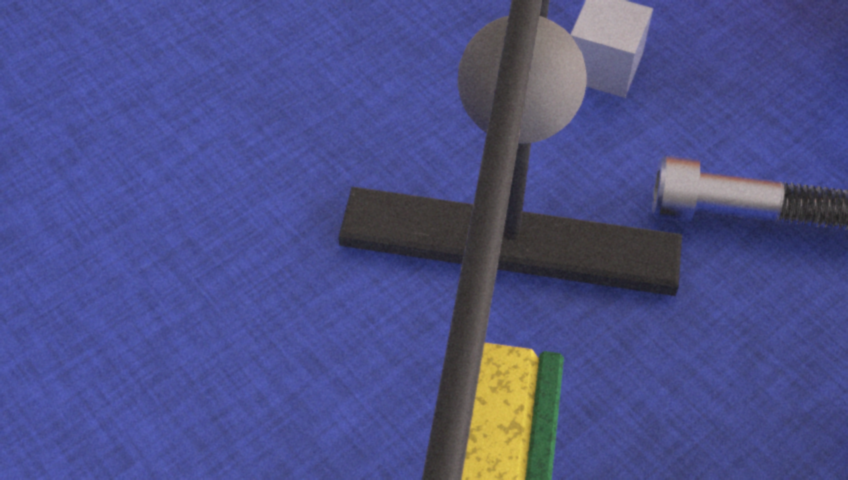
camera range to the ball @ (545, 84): 35.4 cm
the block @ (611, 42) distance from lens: 60.6 cm
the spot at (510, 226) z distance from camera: 55.6 cm
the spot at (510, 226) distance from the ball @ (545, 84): 20.5 cm
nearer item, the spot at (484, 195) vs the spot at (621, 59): the spot at (484, 195)
